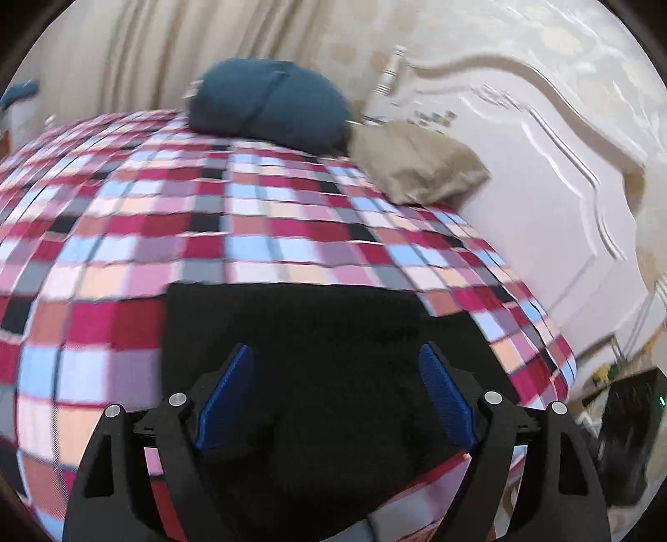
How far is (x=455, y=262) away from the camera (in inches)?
19.08

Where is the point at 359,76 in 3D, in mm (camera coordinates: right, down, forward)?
(141, -1168, 1126)

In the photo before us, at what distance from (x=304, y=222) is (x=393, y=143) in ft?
1.613

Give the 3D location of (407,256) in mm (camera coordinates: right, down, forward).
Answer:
(129, -40, 442)

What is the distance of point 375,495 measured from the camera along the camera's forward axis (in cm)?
14.5

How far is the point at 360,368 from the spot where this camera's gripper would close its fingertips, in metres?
0.104

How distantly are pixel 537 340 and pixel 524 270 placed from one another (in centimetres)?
26.4

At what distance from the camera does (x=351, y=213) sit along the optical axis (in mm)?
502

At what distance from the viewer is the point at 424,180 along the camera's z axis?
613 millimetres

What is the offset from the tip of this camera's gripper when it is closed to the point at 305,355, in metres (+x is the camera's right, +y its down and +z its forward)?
(-0.026, 0.032, 0.086)

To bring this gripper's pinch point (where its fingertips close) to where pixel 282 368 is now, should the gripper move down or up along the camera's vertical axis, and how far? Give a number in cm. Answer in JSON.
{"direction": "down", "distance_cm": 4.0}

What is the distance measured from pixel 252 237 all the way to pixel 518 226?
0.672m

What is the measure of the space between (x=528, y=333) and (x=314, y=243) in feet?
1.415

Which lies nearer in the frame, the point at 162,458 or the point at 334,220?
the point at 162,458

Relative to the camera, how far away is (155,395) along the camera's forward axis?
157 millimetres

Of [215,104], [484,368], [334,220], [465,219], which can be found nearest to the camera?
[484,368]

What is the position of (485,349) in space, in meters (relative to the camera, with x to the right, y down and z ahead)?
(0.187, 0.088, 0.271)

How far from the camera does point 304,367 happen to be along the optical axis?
0.210 metres

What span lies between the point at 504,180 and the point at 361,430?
0.755 meters

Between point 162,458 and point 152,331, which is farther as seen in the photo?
point 152,331

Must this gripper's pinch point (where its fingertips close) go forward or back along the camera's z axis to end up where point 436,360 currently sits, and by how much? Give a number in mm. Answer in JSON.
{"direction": "back", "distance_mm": 34}

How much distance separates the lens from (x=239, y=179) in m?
0.463

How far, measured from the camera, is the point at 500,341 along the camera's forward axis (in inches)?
13.31

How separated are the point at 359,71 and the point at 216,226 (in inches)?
54.85

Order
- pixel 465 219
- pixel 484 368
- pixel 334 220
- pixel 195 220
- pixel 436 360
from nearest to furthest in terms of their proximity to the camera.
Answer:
pixel 436 360, pixel 484 368, pixel 195 220, pixel 334 220, pixel 465 219

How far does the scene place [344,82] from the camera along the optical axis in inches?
48.03

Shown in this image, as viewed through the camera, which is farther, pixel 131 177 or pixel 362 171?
pixel 362 171
